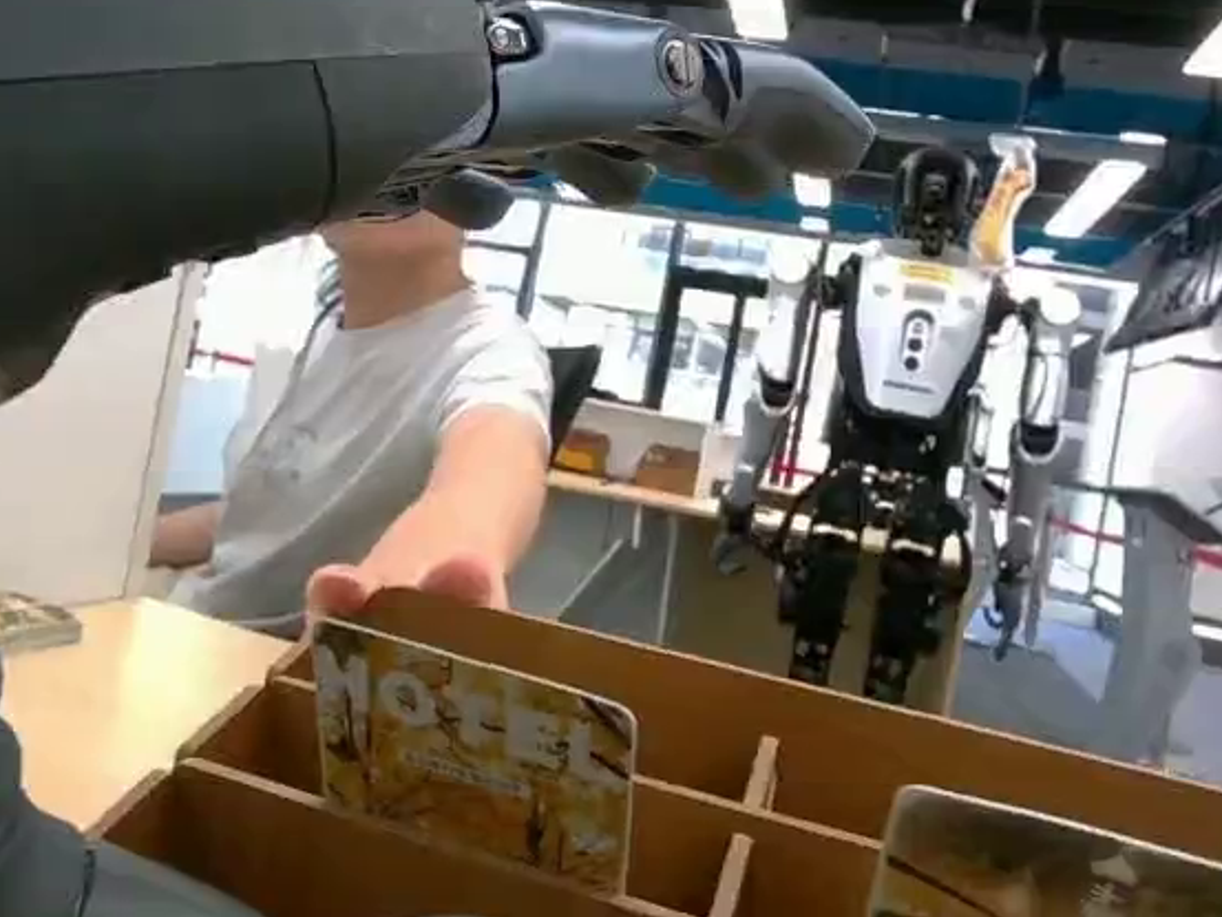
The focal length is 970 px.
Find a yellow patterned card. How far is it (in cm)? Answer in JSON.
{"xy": [480, 754], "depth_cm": 13.4}
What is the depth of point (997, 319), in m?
1.907
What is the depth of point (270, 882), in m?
0.146
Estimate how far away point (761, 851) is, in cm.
14.9
